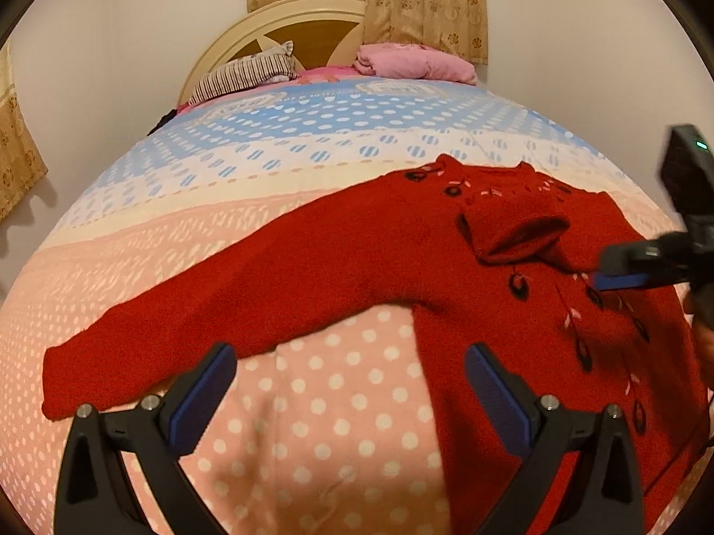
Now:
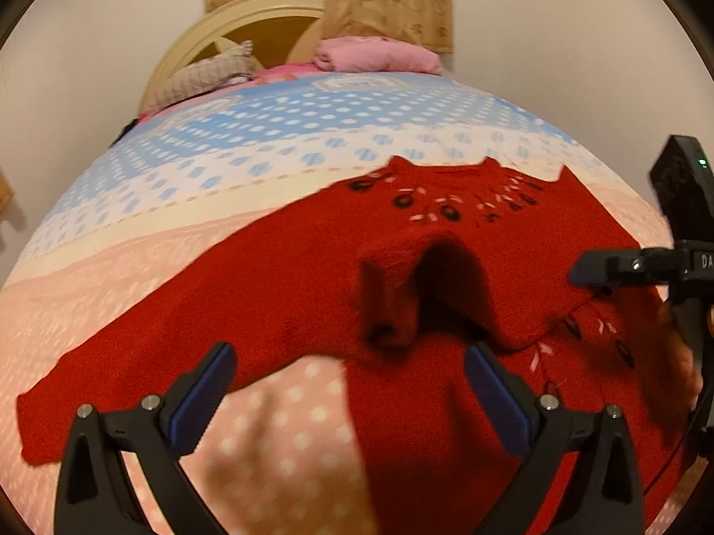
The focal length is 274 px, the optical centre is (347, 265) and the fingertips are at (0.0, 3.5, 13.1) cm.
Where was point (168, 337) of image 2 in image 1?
[230, 294]
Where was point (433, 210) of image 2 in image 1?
[478, 200]
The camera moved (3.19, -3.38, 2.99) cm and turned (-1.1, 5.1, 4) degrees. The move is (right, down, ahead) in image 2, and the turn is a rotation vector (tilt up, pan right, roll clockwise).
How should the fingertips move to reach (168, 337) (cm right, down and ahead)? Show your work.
In image 1: (230, 294)
Lens distortion: too large to triangulate
Depth by eye: about 17.4 cm
Right of the camera: about -13.9 cm
Down from the camera: about 5.6 cm
From the fingertips = (right, down, depth) - fingertips = (-13.9, 5.6, 17.4) - (0.0, 3.5, 13.1) = (-13.9, 2.1, 4.3) cm
Is that point where the fingertips would close? no
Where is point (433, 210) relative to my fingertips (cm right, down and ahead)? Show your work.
In image 1: (478, 200)
Lens distortion: too large to triangulate
Depth by eye: about 26.4 cm
Right of the camera: about 8.8 cm
Down from the camera: about -5.6 cm
From the fingertips = (right, down, depth) - fingertips = (8.8, -5.6, 26.4) - (0.0, 3.5, 13.1) = (8.8, -9.1, 13.3) cm
Is that point where the fingertips would close? no
